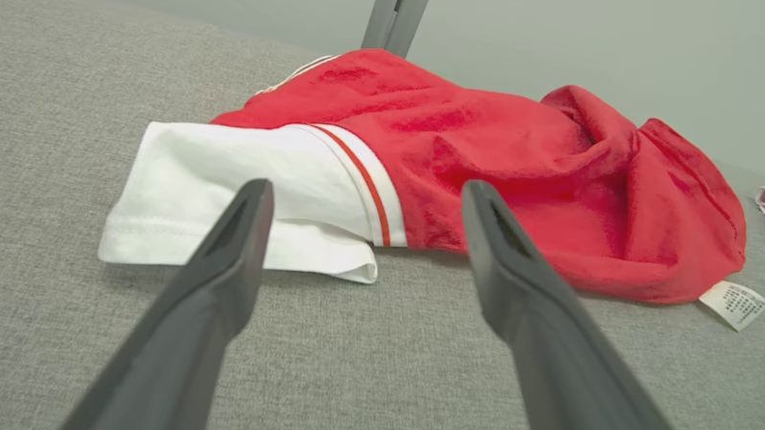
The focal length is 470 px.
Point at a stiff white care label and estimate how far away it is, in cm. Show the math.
Position in the image: (732, 299)
Edge pixels: (715, 285), (755, 318)
Size in the image = sqrt((755 - 715)^2 + (318 - 285)^2) = 52 px
Real size: about 2.9 cm
Depth = focal length * real size / size in the image = 470 * 2.9 / 52 = 26.2 cm
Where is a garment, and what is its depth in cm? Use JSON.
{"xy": [620, 201], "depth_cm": 32.6}
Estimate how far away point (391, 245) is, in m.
0.234
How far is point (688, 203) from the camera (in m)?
0.323
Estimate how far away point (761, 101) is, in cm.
87.4
